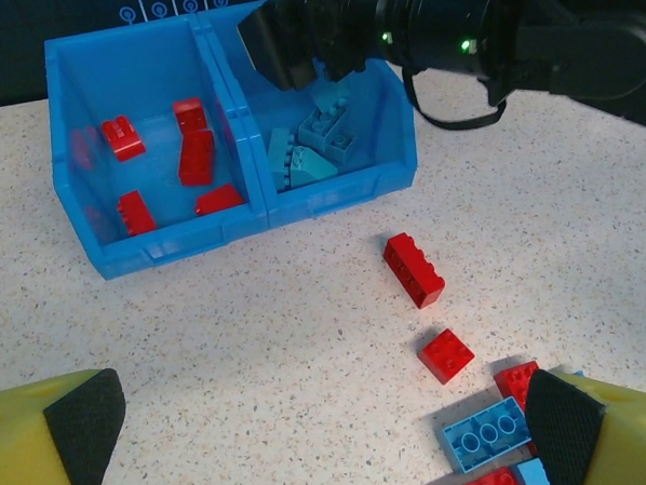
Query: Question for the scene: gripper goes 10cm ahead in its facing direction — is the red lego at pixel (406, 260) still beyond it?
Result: yep
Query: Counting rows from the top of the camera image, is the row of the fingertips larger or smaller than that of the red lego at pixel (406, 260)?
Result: larger
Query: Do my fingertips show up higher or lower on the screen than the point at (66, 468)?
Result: higher
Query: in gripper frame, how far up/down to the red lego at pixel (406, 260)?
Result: down by 11.6cm
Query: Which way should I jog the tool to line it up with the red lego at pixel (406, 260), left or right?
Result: right
